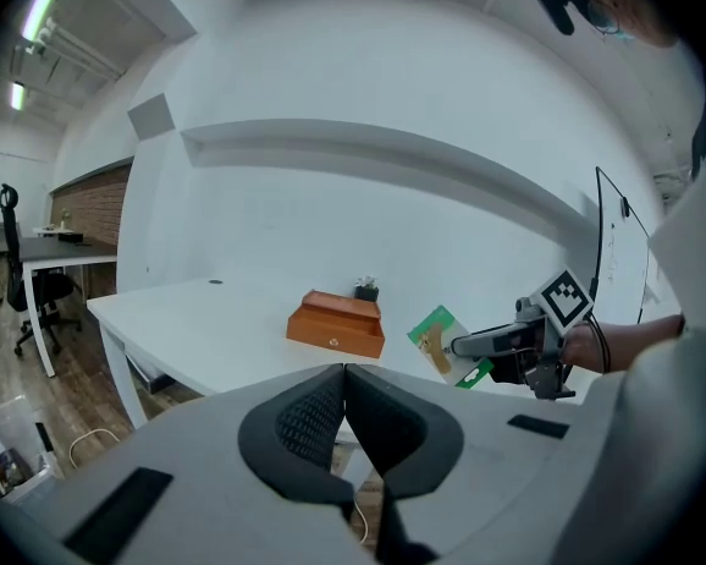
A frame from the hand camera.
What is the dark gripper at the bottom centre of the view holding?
Nothing
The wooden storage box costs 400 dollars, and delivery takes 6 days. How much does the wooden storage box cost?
The wooden storage box costs 400 dollars.
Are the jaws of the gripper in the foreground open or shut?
The gripper is closed, with its fingertips together.
Not the pixel distance, the real one: how far is point [498, 230] from the spot seen at [442, 339]? No need to be exact.
941 millimeters
How far does the spot seen at [442, 339] lie from the point of view of this shot? No need to be exact.
275 millimeters
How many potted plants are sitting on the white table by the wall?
There is one potted plant on the white table.
depth from camera for point [283, 312]
No need to be exact.
667 millimeters
